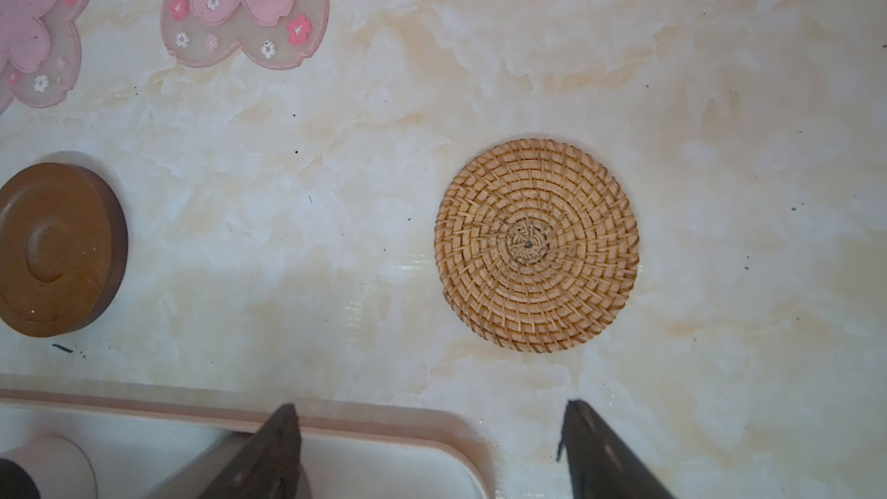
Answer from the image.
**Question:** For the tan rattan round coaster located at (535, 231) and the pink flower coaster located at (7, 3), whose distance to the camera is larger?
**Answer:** pink flower coaster

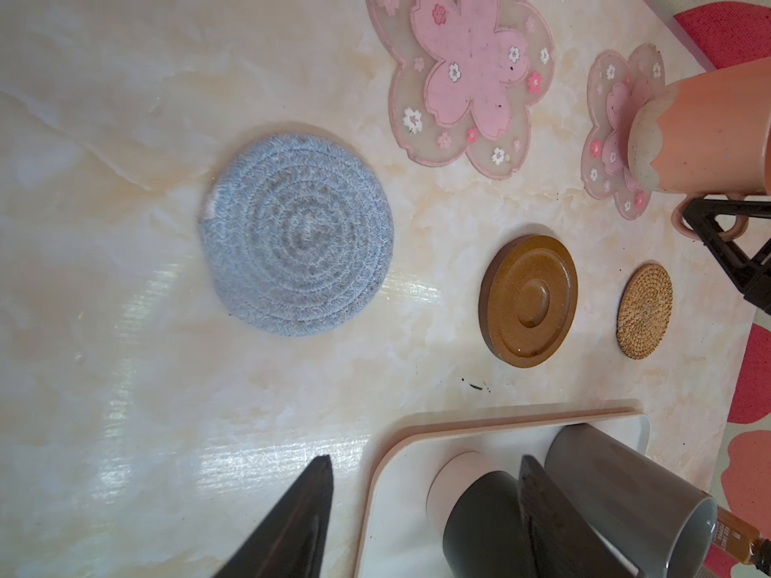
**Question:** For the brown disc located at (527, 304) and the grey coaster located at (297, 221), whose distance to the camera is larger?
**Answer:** brown disc

